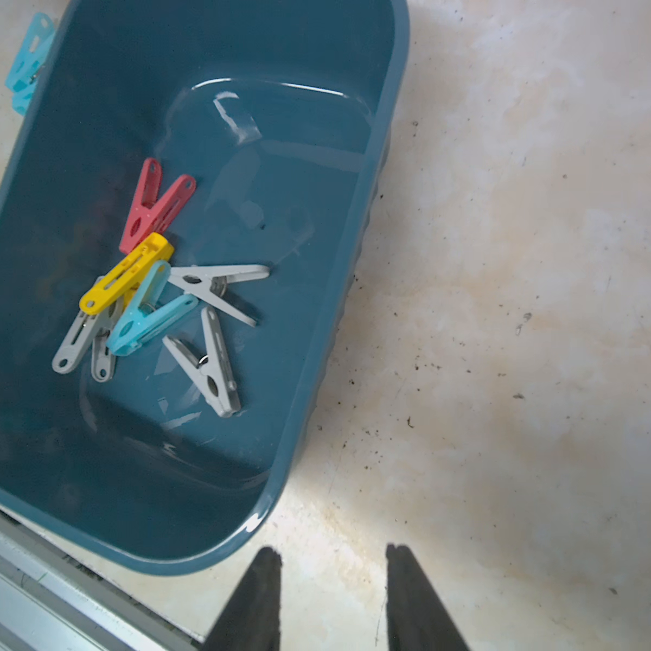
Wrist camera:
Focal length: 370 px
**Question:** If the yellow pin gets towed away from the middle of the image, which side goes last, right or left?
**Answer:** right

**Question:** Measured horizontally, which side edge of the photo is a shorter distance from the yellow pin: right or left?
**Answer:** left

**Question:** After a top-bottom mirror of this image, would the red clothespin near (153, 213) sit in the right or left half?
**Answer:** left

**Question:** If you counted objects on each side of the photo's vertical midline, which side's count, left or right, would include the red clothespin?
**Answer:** left

